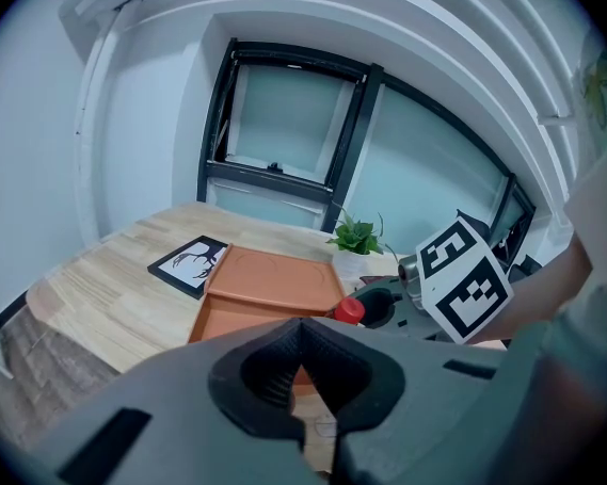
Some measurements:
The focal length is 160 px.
- The bottle at pixel (349, 310) or the box at pixel (257, 294): which one is farther away from the camera?
- the box
- Pixel (437, 173) or pixel (195, 159): which one is farther away from the camera?
- pixel (437, 173)
- Pixel (290, 222) or pixel (284, 270): which one is farther away from the camera?
- pixel (290, 222)
